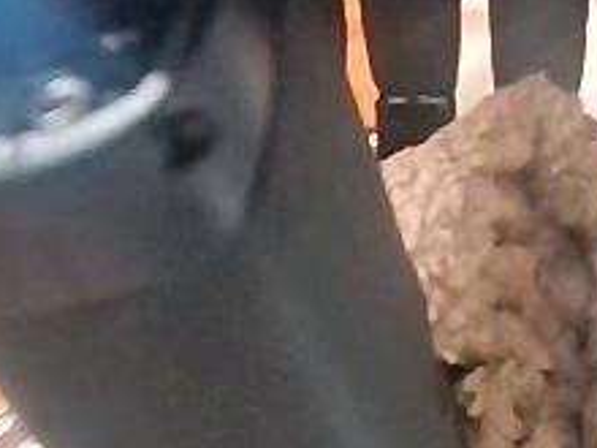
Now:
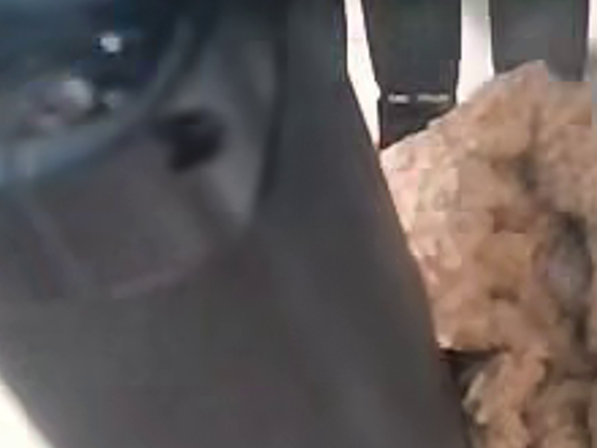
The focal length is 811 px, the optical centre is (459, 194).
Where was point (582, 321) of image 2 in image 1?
moved
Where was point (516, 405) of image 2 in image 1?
moved
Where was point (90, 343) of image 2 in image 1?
on the gripper
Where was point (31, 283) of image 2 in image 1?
on the gripper
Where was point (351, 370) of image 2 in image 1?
on the gripper
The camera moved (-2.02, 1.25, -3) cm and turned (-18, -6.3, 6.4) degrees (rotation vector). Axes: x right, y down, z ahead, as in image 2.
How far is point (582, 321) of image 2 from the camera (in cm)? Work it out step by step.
Match in image 1: it moved, so can't triangulate
Depth ≈ 8.6 cm
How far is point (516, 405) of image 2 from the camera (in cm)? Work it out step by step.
Match in image 1: it moved, so can't triangulate
Depth ≈ 8.1 cm
